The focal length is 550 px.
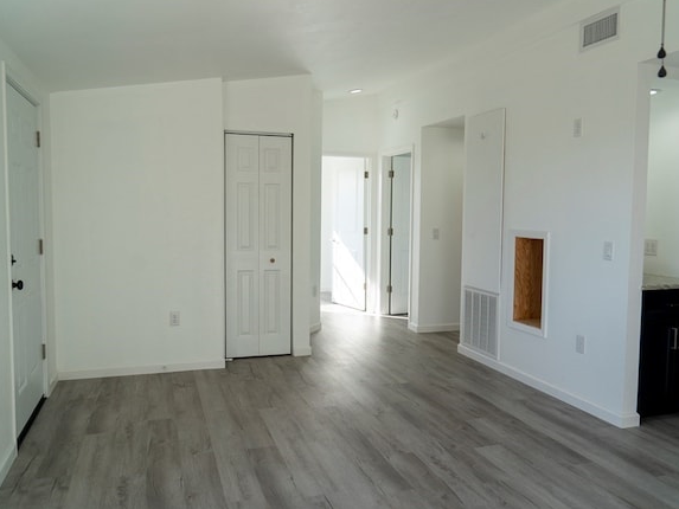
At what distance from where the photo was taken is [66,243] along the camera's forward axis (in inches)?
173

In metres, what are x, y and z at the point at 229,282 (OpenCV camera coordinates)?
(-1.01, 0.26, 5.05)

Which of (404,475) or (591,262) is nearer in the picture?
(404,475)

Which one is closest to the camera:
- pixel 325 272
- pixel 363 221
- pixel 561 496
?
pixel 561 496

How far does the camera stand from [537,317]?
459 cm

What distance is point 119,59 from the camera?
365 centimetres

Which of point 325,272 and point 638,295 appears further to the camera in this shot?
point 325,272

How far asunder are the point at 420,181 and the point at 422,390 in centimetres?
268

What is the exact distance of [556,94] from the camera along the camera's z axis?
400 cm

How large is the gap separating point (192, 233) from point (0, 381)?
208cm

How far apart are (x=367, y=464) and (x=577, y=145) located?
8.48 feet

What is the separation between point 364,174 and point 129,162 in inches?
141

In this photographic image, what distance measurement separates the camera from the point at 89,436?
3344mm

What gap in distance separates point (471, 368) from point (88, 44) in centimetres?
381

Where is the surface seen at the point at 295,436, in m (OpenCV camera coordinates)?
(-0.27, 1.11, 3.34)

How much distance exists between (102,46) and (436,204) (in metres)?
3.89

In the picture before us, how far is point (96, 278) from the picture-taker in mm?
4477

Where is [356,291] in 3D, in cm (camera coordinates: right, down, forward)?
(24, 54, 786)

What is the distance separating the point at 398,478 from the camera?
9.19 ft

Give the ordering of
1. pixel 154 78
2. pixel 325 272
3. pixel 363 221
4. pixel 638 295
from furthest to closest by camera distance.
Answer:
pixel 325 272
pixel 363 221
pixel 154 78
pixel 638 295

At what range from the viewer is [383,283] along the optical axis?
7285 millimetres

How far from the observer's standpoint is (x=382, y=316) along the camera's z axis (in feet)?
23.8
